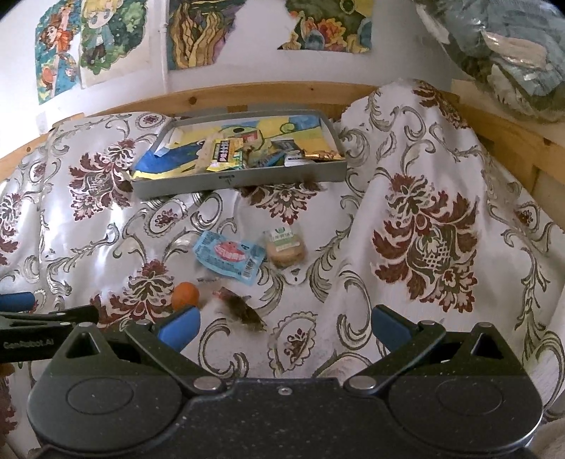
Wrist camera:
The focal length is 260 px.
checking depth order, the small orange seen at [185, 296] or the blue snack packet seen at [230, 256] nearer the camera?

The small orange.

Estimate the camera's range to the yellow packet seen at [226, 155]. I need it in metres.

0.396 m.

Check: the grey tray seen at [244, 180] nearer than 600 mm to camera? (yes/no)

Yes.

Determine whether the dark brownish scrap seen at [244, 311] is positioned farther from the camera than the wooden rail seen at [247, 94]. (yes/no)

No.

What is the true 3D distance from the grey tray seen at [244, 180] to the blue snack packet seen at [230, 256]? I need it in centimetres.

12.6 cm.

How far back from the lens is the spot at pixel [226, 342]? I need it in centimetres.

23.3 cm.

